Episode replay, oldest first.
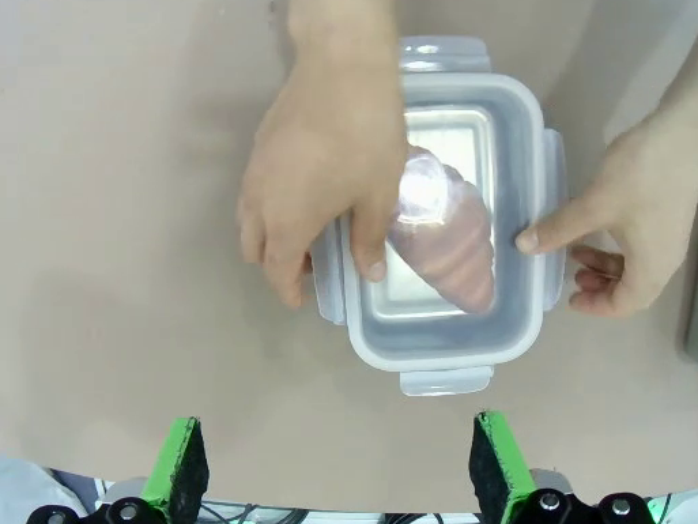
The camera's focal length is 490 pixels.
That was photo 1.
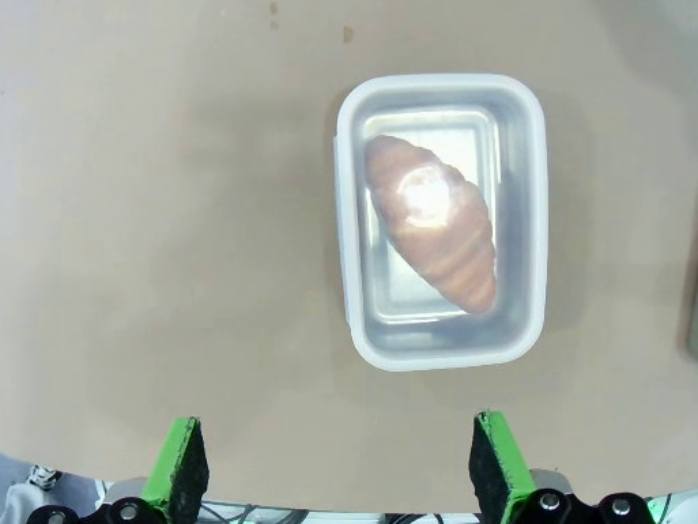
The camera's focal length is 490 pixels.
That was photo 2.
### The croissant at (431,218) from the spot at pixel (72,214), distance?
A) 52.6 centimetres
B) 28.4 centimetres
B

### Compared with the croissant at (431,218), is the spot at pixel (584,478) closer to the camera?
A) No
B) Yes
A

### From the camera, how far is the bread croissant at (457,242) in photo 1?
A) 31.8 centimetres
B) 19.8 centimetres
A

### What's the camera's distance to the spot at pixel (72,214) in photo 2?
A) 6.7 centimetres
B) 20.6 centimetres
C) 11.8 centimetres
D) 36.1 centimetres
D

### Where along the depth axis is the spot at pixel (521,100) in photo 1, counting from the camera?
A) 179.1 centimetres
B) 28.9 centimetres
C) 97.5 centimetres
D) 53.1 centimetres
B

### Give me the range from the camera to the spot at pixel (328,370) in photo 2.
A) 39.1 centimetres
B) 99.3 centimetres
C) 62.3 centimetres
A

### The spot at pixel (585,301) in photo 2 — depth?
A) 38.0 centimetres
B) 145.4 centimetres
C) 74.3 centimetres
A

